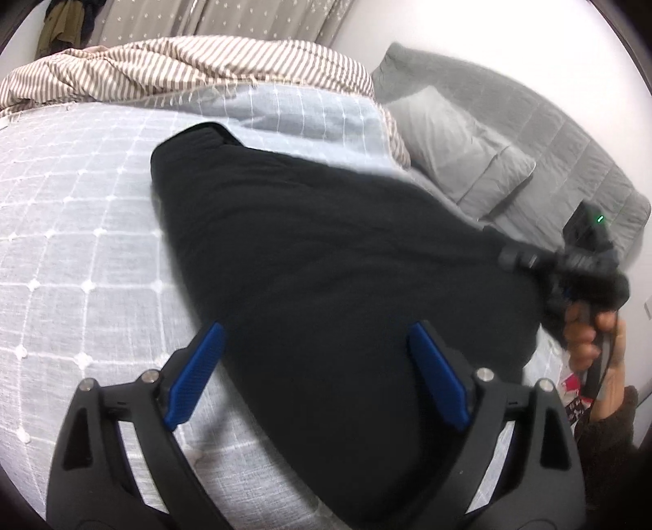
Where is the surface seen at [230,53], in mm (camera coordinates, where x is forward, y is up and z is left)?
(531, 621, 261)

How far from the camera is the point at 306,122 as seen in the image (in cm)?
64.4

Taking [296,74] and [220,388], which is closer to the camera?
[220,388]

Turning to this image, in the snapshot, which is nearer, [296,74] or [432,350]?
[432,350]

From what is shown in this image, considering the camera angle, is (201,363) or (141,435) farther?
(201,363)

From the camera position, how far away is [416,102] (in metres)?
0.939

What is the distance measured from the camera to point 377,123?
0.751 m

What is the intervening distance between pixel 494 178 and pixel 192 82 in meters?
1.065

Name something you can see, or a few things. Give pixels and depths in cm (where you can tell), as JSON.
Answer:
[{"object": "curtain", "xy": [142, 20]}, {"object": "striped duvet", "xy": [183, 65], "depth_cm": 46.8}, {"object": "pale checked bed cover", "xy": [81, 224]}, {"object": "grey quilted headboard", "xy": [570, 143]}, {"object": "grey pillow", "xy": [461, 163], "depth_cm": 80.3}, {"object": "large black garment", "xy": [326, 244]}]

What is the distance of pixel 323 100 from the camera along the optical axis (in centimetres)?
66.6

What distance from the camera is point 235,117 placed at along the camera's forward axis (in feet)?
1.868

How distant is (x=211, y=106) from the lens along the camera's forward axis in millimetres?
535

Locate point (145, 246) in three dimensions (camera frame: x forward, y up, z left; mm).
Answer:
(208, 13, 171)

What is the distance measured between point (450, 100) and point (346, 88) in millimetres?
656

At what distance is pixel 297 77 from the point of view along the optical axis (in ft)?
2.112

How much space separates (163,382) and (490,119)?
4.411ft

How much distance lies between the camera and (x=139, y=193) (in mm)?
259

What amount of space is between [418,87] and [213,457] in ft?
5.538
